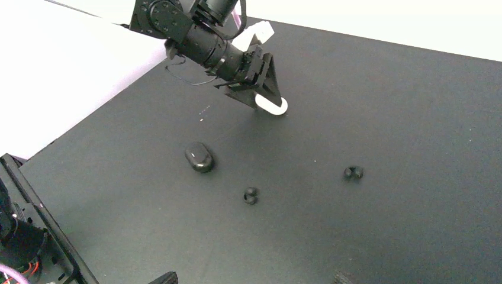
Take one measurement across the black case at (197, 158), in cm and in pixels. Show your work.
Physical span ~ 3.9 cm
Edges: (190, 163), (209, 151)
Apparent span = sqrt((209 - 190)**2 + (163 - 151)**2) = 22 px
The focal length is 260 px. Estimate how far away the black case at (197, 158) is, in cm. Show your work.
Depth = focal length * physical span / apparent span = 260 * 3.9 / 22 = 46.1 cm
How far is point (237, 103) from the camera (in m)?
0.543
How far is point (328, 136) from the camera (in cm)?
44.6
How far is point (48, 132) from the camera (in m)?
0.633
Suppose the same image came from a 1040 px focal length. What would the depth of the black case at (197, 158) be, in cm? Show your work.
Depth = focal length * physical span / apparent span = 1040 * 3.9 / 22 = 184.4 cm
